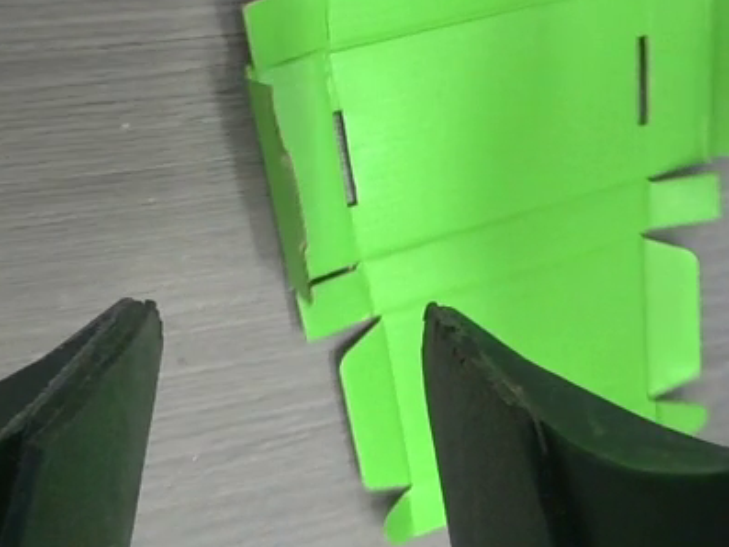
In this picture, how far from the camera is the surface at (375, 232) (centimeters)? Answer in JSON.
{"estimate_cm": 26.7}
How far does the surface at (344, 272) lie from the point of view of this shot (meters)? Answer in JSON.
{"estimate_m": 0.267}
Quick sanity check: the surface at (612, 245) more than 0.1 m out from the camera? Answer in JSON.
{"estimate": true}
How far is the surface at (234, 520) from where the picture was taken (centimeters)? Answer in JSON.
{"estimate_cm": 28.4}
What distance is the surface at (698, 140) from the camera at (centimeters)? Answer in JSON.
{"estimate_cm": 30.1}
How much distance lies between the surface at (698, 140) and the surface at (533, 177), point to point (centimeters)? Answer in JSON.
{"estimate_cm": 7.5}
